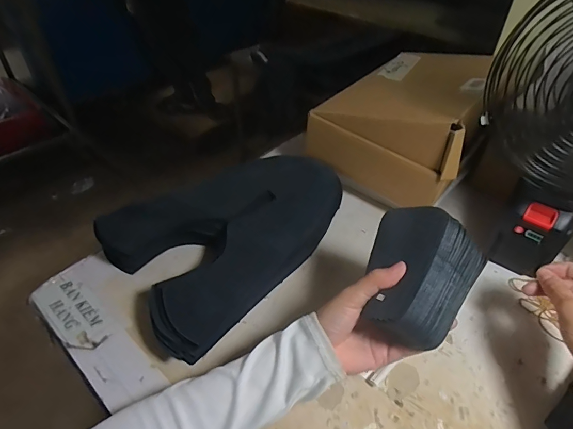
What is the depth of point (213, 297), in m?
0.474
